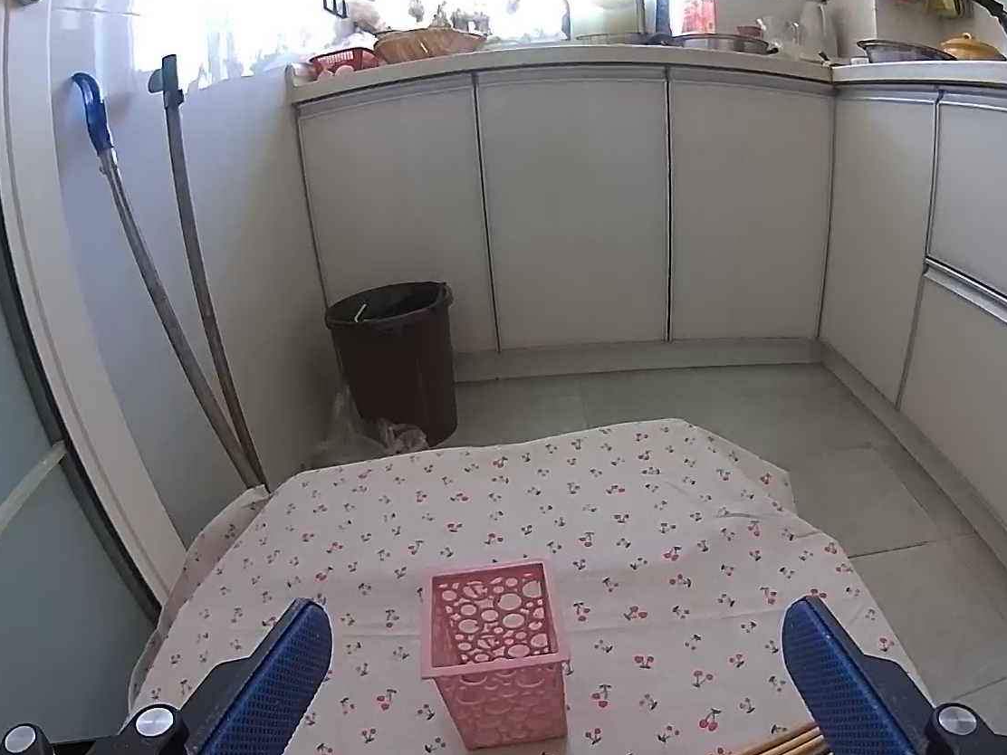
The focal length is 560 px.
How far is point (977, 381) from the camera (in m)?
0.724
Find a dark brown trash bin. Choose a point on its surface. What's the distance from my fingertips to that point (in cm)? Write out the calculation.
Where the fingertips would meet: at (559, 595), depth ≈ 13.1 cm
Dark brown trash bin: at (390, 334), depth ≈ 95.7 cm
Forward = object depth - fingertip depth = 95.7 - 13.1 = 82.6 cm
Right of the fingertips ≈ -30.4 cm
Down from the fingertips ≈ -24.2 cm
Straight-line distance = √(forward² + right² + down²) = √(82.6² + (-30.4)² + (-24.2)²) = 91.3 cm
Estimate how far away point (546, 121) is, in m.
1.011
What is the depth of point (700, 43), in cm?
106.5
